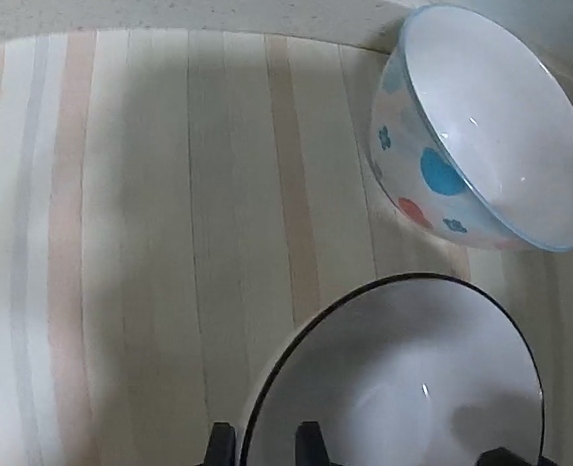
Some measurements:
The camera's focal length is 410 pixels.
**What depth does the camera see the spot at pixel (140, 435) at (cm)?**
14.4 cm

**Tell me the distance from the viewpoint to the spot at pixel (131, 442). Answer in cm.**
14.2 cm

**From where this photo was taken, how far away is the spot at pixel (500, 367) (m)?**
0.146 m

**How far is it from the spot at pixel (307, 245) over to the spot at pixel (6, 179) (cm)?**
14.3 cm

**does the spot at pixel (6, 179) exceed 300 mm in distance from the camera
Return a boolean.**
false

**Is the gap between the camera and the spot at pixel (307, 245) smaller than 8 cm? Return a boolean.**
false

